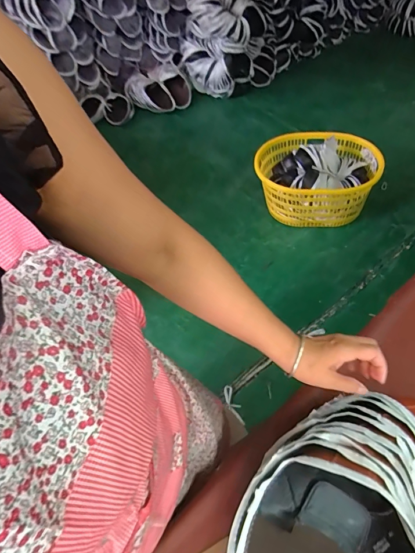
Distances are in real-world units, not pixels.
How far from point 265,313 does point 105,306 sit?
264mm

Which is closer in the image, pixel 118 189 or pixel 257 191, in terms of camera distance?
pixel 118 189

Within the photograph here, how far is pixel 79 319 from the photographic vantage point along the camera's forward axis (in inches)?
8.44

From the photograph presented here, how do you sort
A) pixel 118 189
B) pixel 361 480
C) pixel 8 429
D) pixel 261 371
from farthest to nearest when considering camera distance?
pixel 261 371 → pixel 361 480 → pixel 118 189 → pixel 8 429

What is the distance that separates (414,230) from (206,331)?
118.6 centimetres

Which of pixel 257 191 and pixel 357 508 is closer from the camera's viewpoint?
pixel 357 508

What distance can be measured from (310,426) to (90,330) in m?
0.372

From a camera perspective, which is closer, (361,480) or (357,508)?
(361,480)

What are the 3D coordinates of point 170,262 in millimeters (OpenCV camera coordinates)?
(-36, -16, 407)

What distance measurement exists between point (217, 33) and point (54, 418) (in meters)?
2.871

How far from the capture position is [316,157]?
1608mm

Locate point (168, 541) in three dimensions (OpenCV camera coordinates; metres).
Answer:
(-0.048, 0.366, 0.496)

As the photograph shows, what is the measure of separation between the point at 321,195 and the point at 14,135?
5.025 ft

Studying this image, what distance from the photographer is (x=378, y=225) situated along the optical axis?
171.6 cm

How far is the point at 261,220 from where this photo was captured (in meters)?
1.860

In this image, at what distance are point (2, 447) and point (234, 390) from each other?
126.2 centimetres

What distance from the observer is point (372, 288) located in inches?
60.40

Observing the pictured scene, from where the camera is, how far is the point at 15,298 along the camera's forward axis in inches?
7.23

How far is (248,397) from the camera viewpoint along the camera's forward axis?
1.321 metres

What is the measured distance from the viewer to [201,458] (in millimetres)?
583

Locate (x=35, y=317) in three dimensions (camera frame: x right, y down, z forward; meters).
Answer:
(-0.081, 0.020, 0.189)

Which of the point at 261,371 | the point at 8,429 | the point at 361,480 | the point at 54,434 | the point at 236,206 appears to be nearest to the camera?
the point at 8,429

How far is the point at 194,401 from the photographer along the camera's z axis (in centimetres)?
53.0
